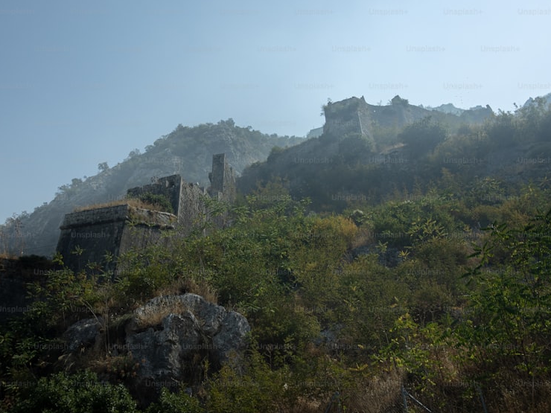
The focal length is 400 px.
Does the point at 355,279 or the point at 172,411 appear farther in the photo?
the point at 355,279

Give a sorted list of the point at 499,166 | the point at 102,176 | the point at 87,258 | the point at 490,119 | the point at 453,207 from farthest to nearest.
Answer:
the point at 102,176 → the point at 490,119 → the point at 499,166 → the point at 453,207 → the point at 87,258

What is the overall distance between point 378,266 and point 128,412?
6.64m

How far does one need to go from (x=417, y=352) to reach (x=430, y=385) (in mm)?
722

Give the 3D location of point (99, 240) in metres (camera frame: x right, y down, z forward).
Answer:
(-5.15, 1.00, 11.28)

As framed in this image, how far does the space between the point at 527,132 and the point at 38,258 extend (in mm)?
24926

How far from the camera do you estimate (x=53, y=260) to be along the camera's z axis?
394 inches

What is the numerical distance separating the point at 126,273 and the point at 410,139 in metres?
24.9

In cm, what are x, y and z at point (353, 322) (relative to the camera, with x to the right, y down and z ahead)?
(145, 220, 770)

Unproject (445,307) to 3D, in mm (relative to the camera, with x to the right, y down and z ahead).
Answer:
(3619, 2178, 8947)

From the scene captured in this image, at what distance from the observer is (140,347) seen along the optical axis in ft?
22.7

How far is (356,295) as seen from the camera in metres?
8.58

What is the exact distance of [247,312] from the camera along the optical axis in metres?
8.21

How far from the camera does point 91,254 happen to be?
11.1 metres

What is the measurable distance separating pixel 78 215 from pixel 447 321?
34.3 feet

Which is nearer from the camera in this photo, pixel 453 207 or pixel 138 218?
pixel 138 218

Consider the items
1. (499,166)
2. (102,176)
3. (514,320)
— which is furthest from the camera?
(102,176)

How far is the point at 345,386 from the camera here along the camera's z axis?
573 cm

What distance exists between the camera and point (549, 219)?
520 centimetres

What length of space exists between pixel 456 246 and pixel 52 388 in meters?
10.5

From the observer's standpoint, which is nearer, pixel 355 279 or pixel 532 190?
pixel 355 279

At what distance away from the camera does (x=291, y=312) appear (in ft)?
26.4

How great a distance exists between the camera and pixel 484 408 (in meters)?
5.04
